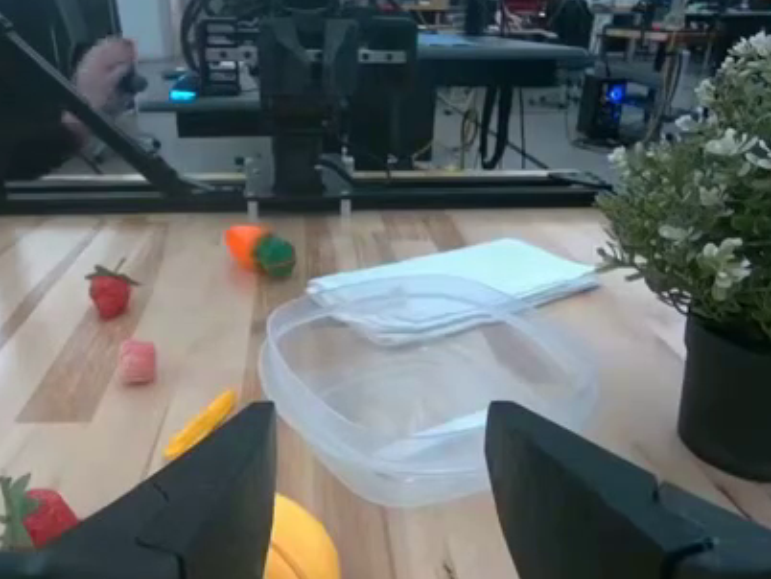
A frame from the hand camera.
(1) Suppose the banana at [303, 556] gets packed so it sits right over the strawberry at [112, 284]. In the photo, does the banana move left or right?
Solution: Left.
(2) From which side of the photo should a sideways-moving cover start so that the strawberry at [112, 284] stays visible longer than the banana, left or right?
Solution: Right.
